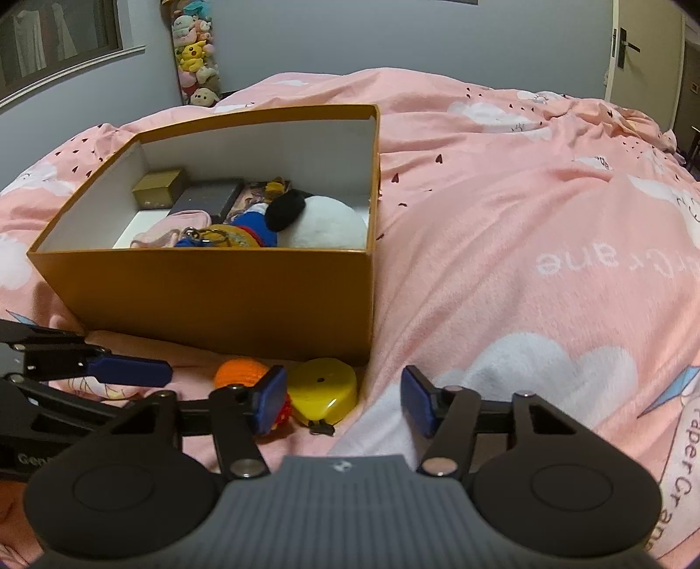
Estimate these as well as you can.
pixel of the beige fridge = Beige fridge not found.
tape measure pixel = 323,391
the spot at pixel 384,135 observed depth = 439 millimeters.
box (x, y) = 218,289
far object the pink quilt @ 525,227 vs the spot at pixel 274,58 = The spot at pixel 274,58.
